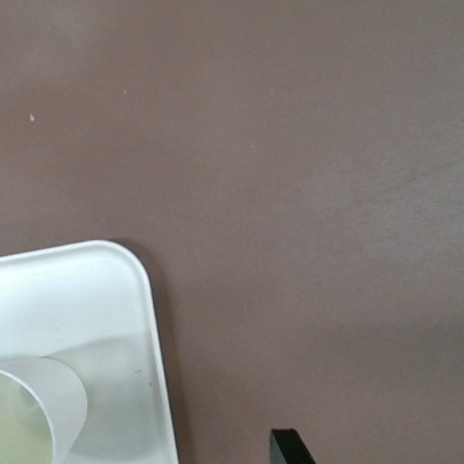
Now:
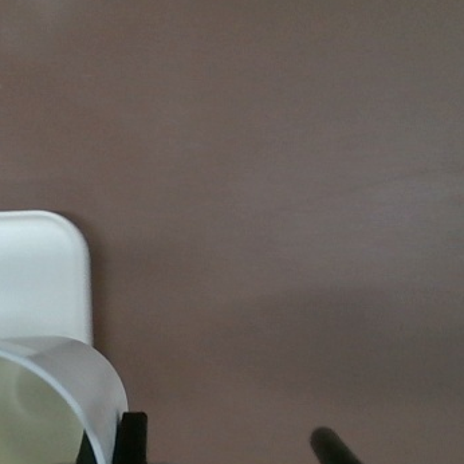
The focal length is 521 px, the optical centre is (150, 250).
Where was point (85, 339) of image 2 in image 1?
[159, 375]
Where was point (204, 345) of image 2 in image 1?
[294, 366]
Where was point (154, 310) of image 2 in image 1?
[232, 333]
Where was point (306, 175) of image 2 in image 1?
[383, 159]
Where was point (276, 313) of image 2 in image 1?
[372, 319]
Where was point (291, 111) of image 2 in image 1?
[355, 92]
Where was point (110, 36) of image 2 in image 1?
[144, 46]
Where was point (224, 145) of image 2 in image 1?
[284, 141]
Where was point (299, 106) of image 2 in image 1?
[363, 85]
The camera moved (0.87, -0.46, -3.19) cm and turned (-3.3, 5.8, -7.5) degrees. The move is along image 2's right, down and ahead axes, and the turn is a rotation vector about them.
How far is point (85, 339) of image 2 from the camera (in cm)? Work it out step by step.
In image 1: (159, 375)
Lens distortion: small
Without the rotation = (159, 375) rotated by (3.3, -5.8, 7.5) degrees = (92, 341)
Disparity in x = 92 - 85 = 7 px, too small to triangulate
Estimated depth ~ 35.3 cm
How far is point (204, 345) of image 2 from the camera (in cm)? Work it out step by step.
In image 1: (294, 366)
Lens distortion: small
Without the rotation = (294, 366) rotated by (3.3, -5.8, 7.5) degrees = (224, 347)
Disparity in x = 224 - 204 = 20 px
Pixels from centre = 224 - 150 = 74 px
Depth = (focal length * move right - pixels from centre * move ahead) / disparity = (521 * 0.87 - 74 * (-3.19)) / 20 = (453.27 - (-236.06)) / 20 = 689.33 / 20 = 34.5 cm
